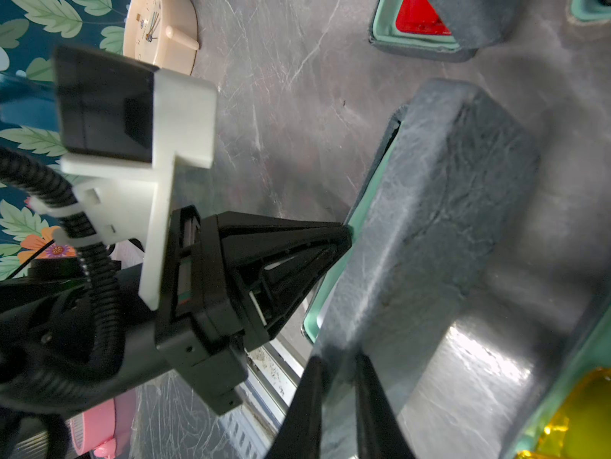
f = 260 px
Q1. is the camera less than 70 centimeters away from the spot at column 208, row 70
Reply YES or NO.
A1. YES

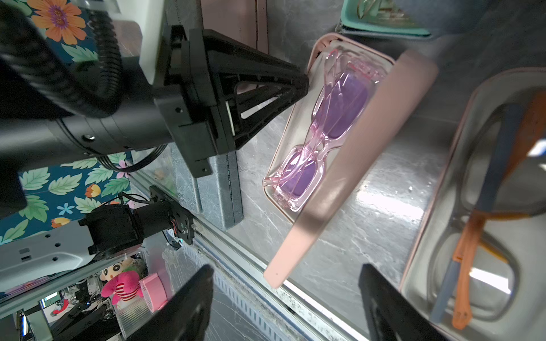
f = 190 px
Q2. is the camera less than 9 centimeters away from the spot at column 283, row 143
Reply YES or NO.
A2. NO

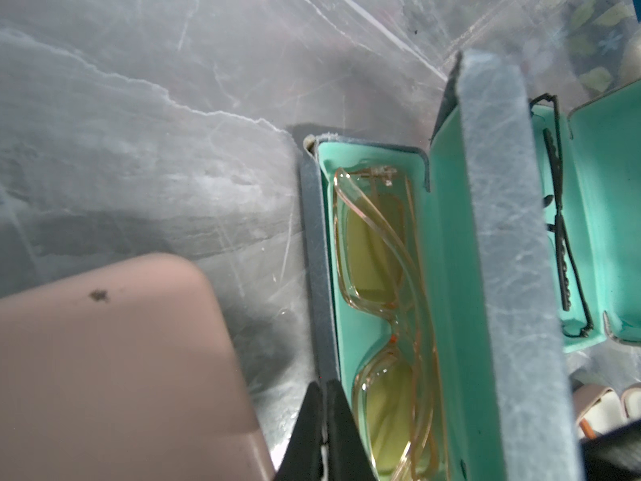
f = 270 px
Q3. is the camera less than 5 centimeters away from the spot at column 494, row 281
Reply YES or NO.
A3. NO

